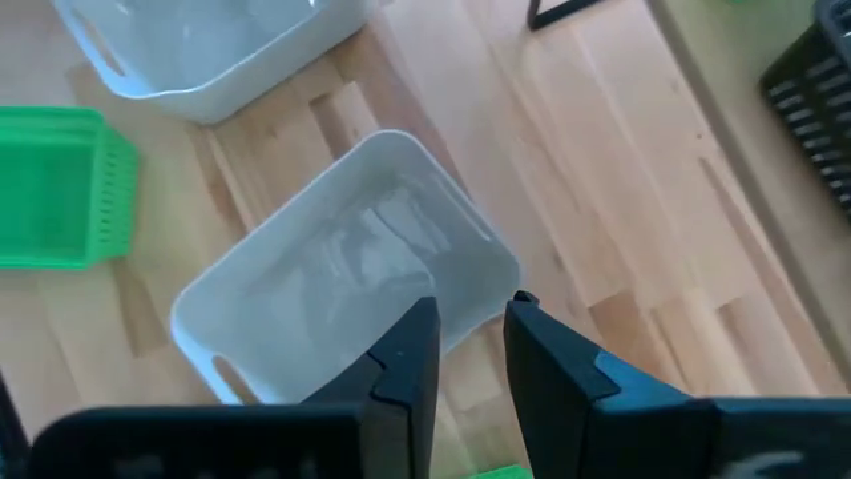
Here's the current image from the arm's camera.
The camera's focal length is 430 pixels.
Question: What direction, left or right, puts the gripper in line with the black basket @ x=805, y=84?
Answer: right

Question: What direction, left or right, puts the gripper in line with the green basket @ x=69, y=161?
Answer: left

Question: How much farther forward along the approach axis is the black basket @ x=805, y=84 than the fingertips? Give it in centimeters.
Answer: approx. 9.1 cm

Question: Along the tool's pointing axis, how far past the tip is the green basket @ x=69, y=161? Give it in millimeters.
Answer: approx. 256 mm

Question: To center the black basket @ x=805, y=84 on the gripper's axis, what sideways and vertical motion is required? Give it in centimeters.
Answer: right by 14.1 cm, up by 5.4 cm

